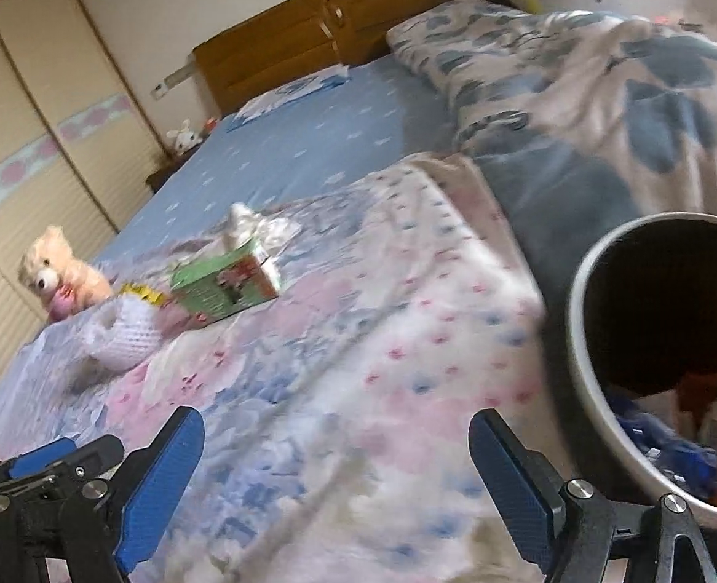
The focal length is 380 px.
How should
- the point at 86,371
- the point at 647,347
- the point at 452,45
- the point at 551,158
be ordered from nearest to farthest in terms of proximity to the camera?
the point at 647,347 → the point at 551,158 → the point at 86,371 → the point at 452,45

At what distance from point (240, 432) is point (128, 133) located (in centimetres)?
254.8

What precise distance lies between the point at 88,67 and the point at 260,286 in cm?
258.1

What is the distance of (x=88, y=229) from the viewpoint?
1616 mm

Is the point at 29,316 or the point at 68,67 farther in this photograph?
the point at 68,67

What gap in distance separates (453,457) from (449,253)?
14.3 centimetres

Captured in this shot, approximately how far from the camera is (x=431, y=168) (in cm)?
37.2

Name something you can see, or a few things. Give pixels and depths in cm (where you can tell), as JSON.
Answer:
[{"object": "wrapper", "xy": [142, 293]}, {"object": "dark trash bin", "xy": [695, 379]}, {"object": "sleeve", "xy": [123, 339], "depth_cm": 28.0}, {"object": "rumpled blue-and-white duvet", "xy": [603, 102], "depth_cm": 28.5}]

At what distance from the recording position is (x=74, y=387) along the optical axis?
330 millimetres

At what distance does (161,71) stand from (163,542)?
2.676 meters

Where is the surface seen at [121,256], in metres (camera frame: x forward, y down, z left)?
(0.829, -0.095, 0.602)

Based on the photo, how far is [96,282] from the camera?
564 mm

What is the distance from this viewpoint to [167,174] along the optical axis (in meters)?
2.056

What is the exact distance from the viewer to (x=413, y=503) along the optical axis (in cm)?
13.9

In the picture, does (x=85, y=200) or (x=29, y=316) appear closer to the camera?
(x=29, y=316)

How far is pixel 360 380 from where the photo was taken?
20.2 centimetres

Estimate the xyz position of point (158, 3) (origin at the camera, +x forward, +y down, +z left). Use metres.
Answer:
(1.631, -1.862, 1.218)

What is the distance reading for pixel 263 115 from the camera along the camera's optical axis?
5.246ft
